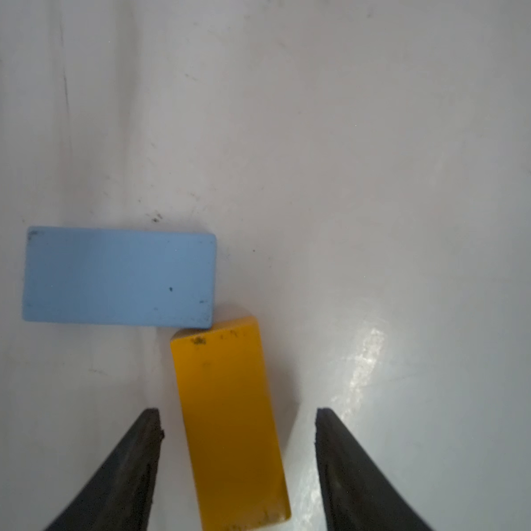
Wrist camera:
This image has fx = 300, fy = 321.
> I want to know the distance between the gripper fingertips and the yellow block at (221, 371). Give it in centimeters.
2
